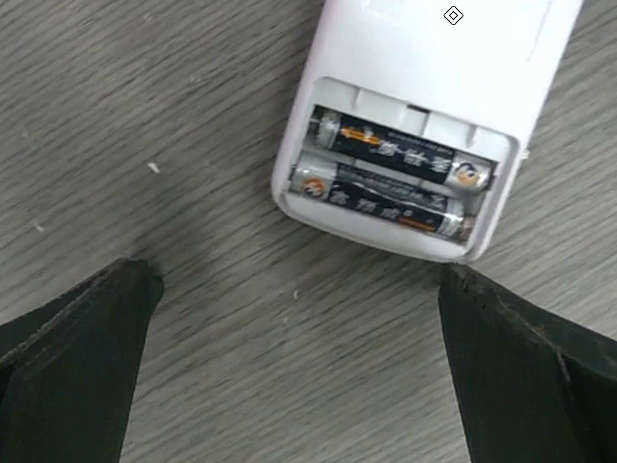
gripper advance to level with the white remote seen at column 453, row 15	29 mm.
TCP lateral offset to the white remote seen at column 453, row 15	Right 35 mm.
